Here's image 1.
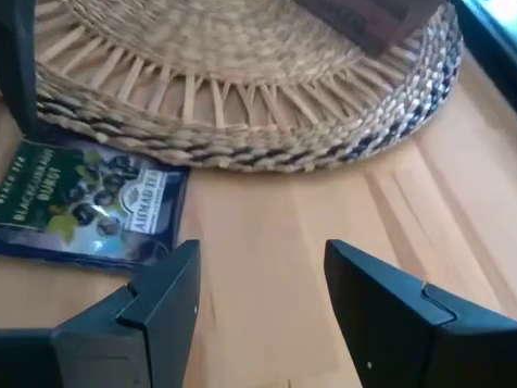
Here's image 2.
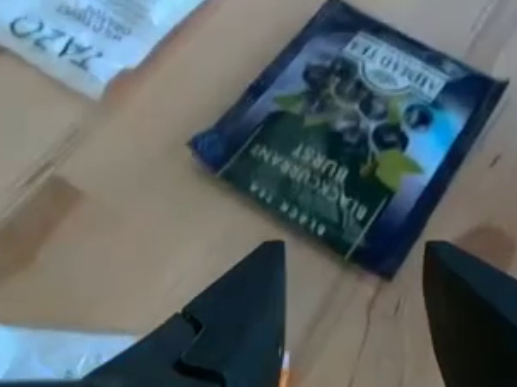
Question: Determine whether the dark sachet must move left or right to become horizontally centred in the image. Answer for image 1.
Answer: right

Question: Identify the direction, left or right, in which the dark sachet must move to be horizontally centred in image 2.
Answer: left

